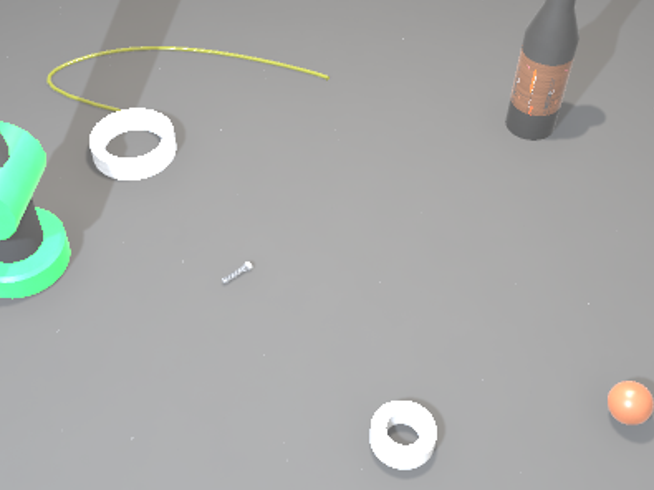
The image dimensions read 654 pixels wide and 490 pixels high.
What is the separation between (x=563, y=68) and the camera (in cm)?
101.9

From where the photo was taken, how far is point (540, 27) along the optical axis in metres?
0.991

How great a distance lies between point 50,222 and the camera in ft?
3.126

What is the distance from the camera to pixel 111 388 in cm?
86.2

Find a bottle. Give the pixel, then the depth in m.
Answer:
[547, 55], 1.002 m

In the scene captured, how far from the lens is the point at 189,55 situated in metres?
1.200

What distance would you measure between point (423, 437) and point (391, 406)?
0.041 meters

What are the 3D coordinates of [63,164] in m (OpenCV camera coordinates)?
(-0.321, -0.098, 1.060)

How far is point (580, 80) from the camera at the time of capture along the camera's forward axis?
3.857ft

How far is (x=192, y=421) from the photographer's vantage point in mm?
842

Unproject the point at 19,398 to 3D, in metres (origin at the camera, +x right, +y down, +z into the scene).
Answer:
(-0.300, 0.149, 0.853)

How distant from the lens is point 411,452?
0.806 meters
